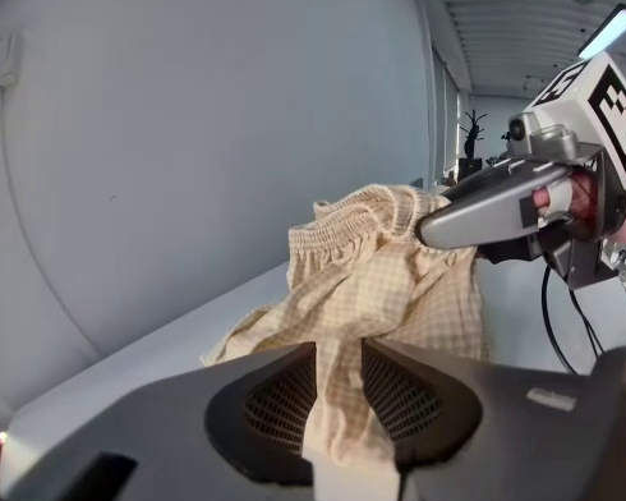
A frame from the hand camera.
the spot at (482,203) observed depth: 82 mm.
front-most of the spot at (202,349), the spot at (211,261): The spot at (202,349).
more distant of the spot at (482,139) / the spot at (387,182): The spot at (482,139).
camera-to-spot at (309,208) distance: 514 mm.
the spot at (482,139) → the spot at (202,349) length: 5036 mm.
